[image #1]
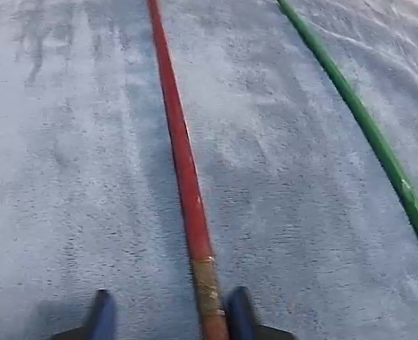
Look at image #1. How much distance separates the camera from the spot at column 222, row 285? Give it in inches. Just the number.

5.0

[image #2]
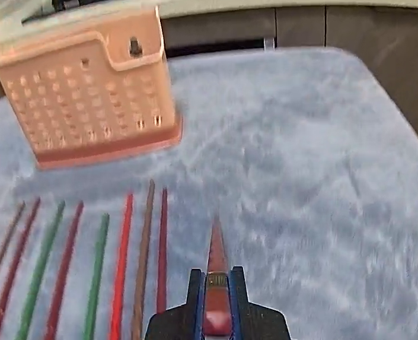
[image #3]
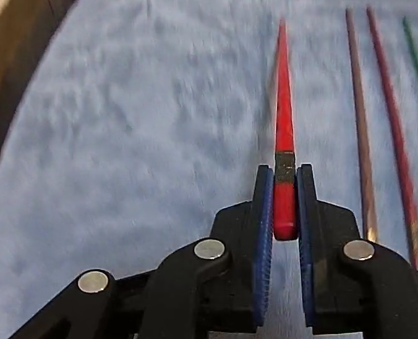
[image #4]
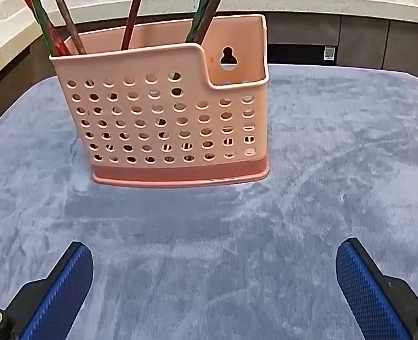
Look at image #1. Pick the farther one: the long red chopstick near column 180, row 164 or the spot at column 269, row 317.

long red chopstick near column 180, row 164

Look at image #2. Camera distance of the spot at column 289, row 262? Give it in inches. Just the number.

10.5

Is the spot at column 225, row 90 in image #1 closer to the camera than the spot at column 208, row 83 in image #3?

yes

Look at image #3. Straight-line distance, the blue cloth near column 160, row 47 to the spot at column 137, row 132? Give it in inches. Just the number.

3.1

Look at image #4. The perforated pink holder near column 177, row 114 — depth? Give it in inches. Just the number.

11.4

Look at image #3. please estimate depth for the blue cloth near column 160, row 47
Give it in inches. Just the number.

11.4

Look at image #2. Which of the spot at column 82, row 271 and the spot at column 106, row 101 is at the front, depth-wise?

spot at column 82, row 271

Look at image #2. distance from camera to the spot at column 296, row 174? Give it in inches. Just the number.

13.5

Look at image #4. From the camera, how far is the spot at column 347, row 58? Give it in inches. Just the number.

28.8

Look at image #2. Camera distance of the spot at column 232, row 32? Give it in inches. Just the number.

31.7

